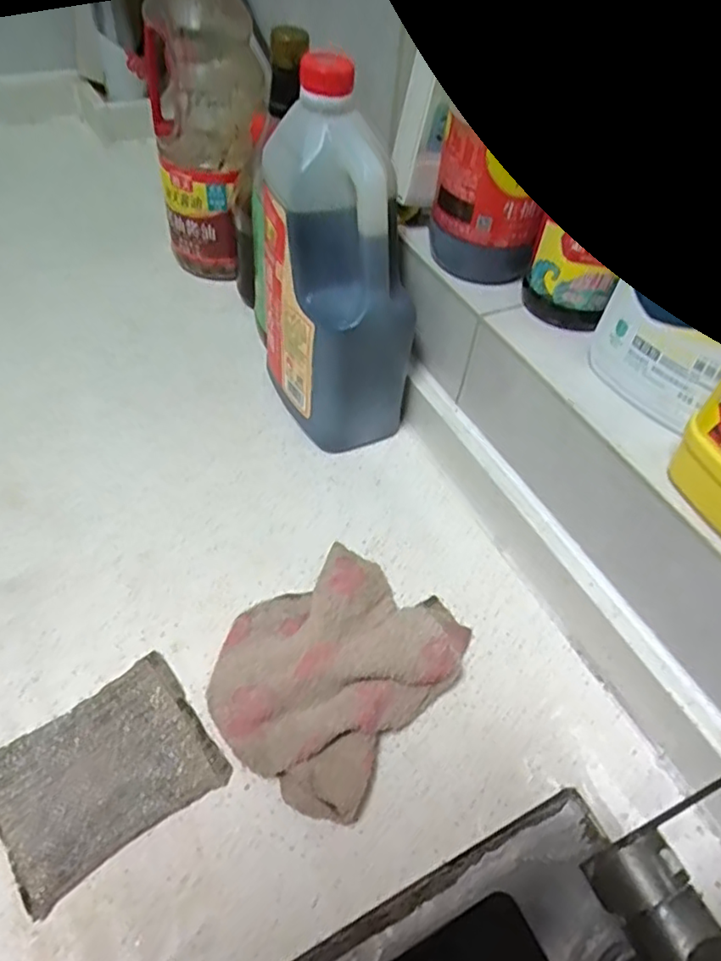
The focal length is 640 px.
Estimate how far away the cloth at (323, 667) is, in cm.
40.7
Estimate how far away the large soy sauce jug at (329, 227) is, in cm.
49.0
